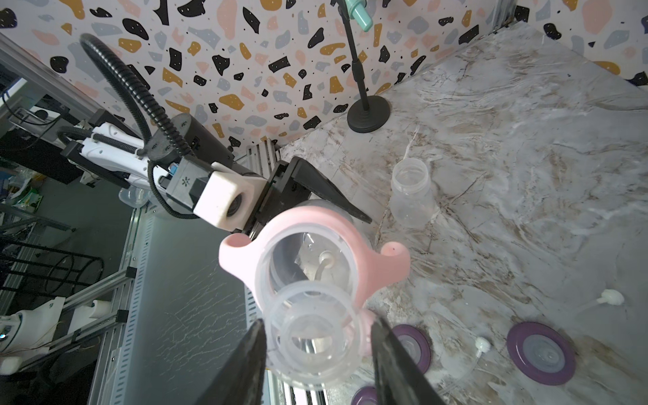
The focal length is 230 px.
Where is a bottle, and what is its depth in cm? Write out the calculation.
Position in the image: (412, 206)
Edge pixels: (389, 199), (431, 188)
Span in the image = √((431 − 389)² + (199 − 188)²) = 43 px
Real span ≈ 6.8 cm
Depth = focal length × real span ÷ span in the image = 230 × 6.8 ÷ 43 = 36.4 cm
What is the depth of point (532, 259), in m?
0.360
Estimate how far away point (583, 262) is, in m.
0.337
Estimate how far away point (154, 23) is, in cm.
46.5
